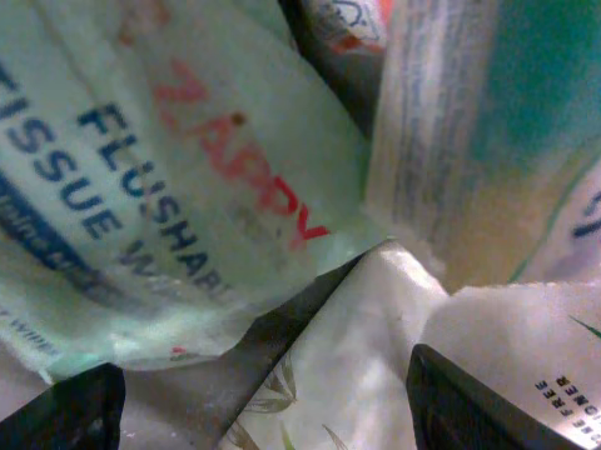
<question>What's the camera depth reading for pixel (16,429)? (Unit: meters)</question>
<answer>0.058 metres.</answer>
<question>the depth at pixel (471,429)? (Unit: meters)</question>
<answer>0.069 metres.</answer>
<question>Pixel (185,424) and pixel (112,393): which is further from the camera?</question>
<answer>Pixel (185,424).</answer>
